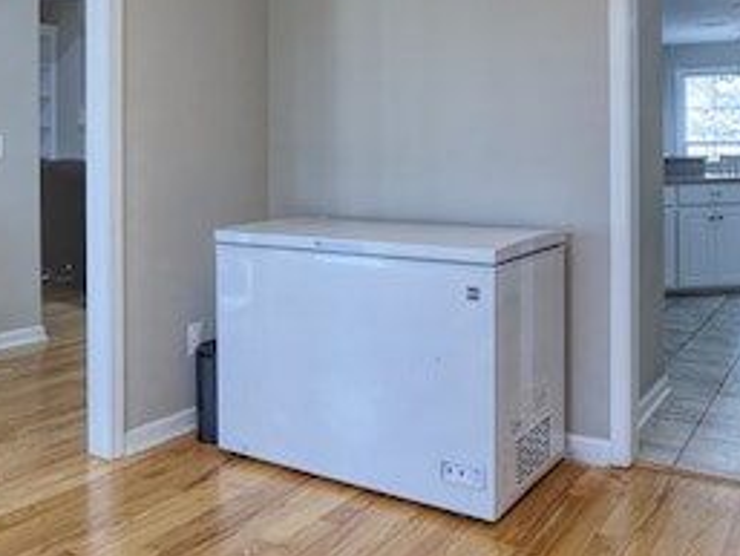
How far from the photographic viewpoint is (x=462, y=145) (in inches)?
119

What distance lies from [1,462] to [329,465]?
3.88ft

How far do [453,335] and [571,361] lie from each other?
0.68m

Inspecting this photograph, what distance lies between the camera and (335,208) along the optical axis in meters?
3.39

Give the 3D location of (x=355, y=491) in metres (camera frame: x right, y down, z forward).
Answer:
(-0.05, 0.67, 2.71)

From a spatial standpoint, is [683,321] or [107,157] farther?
[683,321]

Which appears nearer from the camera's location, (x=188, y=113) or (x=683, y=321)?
(x=188, y=113)

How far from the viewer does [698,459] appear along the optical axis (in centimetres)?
293

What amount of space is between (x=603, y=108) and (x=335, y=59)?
118 centimetres

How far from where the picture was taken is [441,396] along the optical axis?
96.9 inches

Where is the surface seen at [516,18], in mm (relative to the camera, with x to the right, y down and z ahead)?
(542, -960, 2813)

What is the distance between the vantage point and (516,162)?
9.53 feet

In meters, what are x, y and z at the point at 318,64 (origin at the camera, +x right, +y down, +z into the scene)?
(-0.22, -0.93, 3.33)

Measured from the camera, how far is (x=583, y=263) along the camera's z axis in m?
2.80

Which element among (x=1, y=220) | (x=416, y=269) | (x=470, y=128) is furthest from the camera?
(x=1, y=220)

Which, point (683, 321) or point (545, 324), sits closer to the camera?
point (545, 324)

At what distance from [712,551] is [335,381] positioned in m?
1.19

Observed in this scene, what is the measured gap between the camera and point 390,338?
2534 mm

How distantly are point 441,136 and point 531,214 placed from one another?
18.6 inches

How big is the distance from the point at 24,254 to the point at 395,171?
249cm

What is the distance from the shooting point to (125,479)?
9.15ft

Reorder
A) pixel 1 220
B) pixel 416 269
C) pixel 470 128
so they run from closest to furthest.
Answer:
pixel 416 269, pixel 470 128, pixel 1 220

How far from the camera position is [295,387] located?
2.77 m
